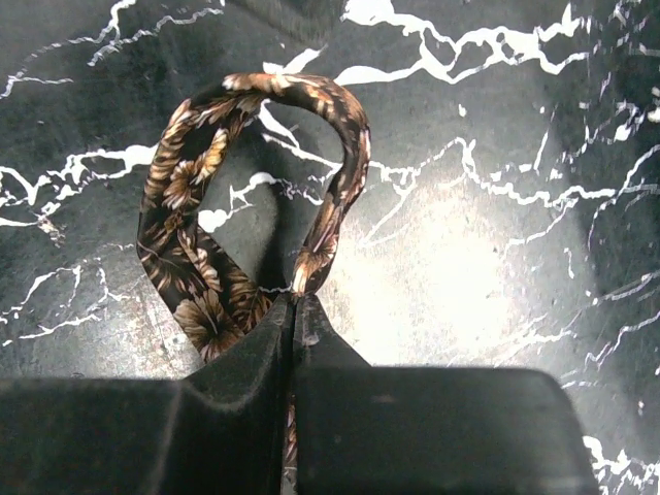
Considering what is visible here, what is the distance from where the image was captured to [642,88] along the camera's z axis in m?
0.216

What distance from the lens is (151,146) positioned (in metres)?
0.168

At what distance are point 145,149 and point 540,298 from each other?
178mm

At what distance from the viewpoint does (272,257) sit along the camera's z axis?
6.95 inches

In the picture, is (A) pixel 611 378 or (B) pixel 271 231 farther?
(A) pixel 611 378

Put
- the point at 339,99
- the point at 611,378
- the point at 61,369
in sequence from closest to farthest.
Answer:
the point at 339,99
the point at 61,369
the point at 611,378

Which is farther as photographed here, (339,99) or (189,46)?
(189,46)

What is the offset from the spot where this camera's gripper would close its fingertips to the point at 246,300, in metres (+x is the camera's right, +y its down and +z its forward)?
(-0.019, 0.000, 0.015)

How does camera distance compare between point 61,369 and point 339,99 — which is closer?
point 339,99

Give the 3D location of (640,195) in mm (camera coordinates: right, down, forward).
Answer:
(147, -25, 214)

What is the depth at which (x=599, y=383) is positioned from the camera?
0.677ft

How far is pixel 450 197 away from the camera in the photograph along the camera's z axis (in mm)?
193

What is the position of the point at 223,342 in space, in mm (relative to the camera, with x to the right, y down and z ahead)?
(-37, 33, 153)

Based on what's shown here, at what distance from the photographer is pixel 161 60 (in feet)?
0.557

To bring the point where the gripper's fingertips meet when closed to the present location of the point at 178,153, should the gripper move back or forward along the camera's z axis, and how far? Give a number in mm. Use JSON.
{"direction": "back", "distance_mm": 19}

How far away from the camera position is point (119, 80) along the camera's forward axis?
16.6 cm

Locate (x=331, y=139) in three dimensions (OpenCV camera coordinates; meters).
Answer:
(0.000, -0.044, 0.183)

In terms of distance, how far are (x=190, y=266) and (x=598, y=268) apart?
0.592 feet

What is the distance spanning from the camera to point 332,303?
181 mm

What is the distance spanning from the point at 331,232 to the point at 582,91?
15.1cm

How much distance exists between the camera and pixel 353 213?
7.25 inches

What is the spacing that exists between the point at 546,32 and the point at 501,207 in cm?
8.4

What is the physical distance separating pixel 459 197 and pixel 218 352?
118 mm

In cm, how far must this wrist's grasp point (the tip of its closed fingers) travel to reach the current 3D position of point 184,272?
4.0

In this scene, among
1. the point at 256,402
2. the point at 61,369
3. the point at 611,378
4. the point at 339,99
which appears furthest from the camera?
the point at 611,378

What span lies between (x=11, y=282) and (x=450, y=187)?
17.4 cm

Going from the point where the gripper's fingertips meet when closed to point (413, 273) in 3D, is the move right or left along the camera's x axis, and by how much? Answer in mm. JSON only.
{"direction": "right", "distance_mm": 46}
